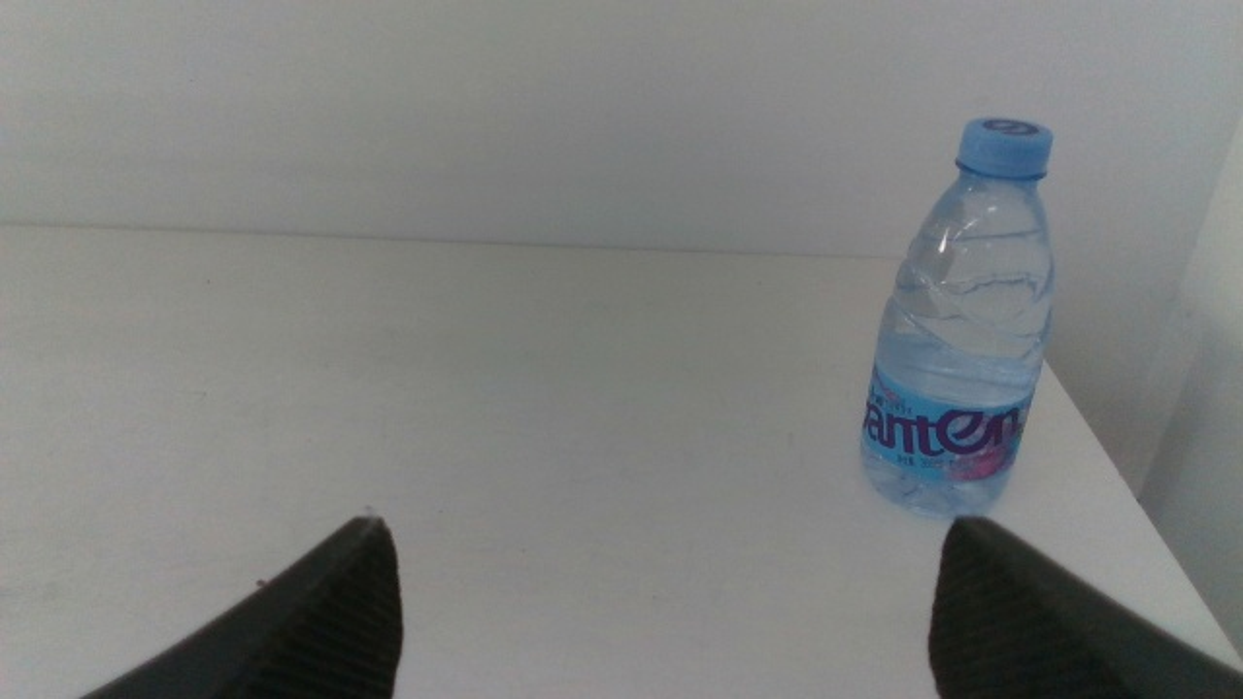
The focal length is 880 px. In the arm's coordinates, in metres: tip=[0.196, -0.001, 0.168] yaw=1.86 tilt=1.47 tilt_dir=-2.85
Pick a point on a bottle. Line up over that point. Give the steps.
Bottle: at (964, 323)
Spot straight below the gripper: below the image
Gap right in the image ≈ 0.129 m
Gap up in the image ≈ 0.227 m
Image right, in the arm's axes = (cos(yaw), sin(yaw)) = (cos(1.86), sin(1.86)) = (-0.285, 0.958)
Image up, in the arm's axes = (-sin(yaw), cos(yaw)) = (-0.958, -0.285)
Move = gap right · image right + gap up · image up = 0.129 · (-0.285, 0.958) + 0.227 · (-0.958, -0.285) = (-0.254, 0.059) m
Goal = tip + move = (0.196, -0.001) + (-0.254, 0.059) = (-0.058, 0.058) m
Distance to move = √((-0.254)² + 0.059²) = 0.261 m
Lined up already (within 0.02 m)? 0.261 ≥ 0.02, so no
